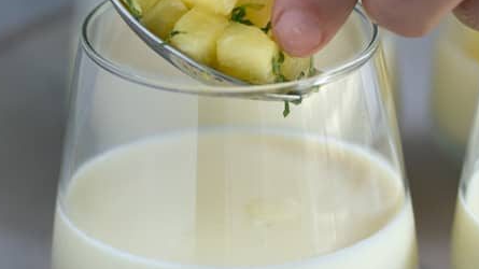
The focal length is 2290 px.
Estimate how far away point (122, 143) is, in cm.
54.4
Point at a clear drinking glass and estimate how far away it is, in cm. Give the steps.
Location: (230, 214)
Endpoints: (62, 172), (414, 259)
Size in the image = √((414 - 62)² + (259 - 172)²) = 363 px
Physical size ≈ 8.5 cm
Depth = focal length × physical size / size in the image = 2290 × 8.5 / 363 = 53.6 cm
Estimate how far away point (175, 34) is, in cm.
54.1
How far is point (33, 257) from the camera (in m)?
0.63
